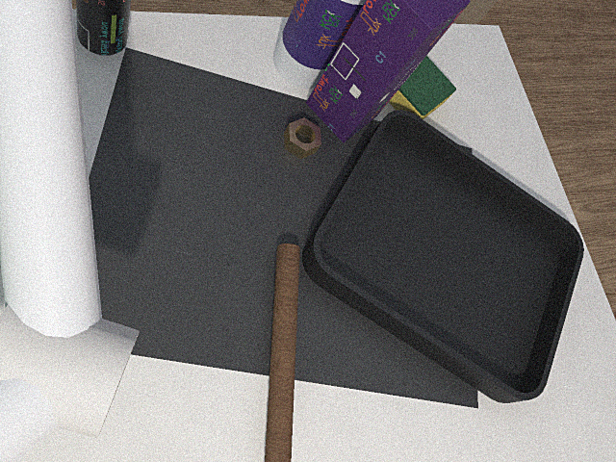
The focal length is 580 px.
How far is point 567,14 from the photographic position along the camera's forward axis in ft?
8.098

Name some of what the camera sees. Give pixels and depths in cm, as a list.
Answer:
- nut (306, 131): 68.2 cm
- tray (449, 258): 69.3 cm
- box (378, 59): 58.6 cm

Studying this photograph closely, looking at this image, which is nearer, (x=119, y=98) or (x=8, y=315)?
(x=8, y=315)

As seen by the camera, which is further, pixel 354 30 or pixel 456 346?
pixel 456 346

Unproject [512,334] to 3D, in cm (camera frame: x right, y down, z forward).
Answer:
(24.2, 12.2, 68.3)

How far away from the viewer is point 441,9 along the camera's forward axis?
0.536 m

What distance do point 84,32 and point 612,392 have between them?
737 mm

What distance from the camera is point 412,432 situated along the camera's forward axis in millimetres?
602

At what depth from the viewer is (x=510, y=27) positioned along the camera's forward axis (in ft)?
7.589

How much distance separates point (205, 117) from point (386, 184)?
0.748 feet

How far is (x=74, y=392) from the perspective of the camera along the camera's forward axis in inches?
11.40

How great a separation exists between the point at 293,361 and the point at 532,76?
2042 millimetres

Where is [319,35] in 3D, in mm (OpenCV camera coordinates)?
(12, -213, 630)

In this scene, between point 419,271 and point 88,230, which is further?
point 419,271

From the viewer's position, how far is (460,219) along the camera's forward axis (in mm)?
719

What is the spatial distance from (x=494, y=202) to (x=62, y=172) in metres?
0.583

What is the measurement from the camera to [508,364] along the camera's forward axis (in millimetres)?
667

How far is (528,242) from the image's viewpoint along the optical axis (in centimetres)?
74.3
